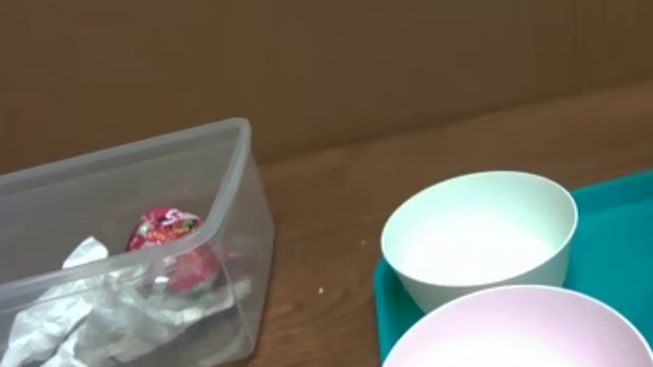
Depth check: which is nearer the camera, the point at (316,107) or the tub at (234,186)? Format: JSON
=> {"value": "tub at (234,186)"}
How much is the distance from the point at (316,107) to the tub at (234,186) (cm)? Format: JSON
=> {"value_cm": 26.9}
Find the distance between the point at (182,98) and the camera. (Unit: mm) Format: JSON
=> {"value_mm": 631}
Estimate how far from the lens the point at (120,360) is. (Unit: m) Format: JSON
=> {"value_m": 0.371}
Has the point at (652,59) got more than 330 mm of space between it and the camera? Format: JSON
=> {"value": true}
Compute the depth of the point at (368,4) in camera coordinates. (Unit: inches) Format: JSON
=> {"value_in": 22.3}
